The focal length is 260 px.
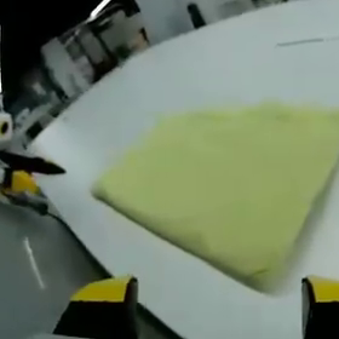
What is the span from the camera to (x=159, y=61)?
1.104 metres

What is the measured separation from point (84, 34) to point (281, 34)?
217.65 inches

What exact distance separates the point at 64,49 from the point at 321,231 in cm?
598.2

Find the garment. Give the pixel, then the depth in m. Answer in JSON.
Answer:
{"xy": [229, 179], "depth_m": 0.263}

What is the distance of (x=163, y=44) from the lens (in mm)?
1571

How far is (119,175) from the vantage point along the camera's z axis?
41.2cm

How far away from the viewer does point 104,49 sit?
5111mm

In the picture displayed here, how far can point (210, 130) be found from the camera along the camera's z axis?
36.8cm

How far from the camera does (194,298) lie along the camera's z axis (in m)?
0.196

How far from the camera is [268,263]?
0.167 m

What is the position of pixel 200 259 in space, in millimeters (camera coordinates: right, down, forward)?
(26, 82, 223)

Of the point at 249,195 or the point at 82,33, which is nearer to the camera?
the point at 249,195

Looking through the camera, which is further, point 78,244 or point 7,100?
point 7,100

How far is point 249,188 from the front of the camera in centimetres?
23.6

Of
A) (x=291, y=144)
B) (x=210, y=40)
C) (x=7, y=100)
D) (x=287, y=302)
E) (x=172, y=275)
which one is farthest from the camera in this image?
(x=7, y=100)

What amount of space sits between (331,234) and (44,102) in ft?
19.213

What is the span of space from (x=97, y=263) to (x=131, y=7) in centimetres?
394.1

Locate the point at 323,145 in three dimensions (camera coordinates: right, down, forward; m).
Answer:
(0.150, -0.024, 0.219)
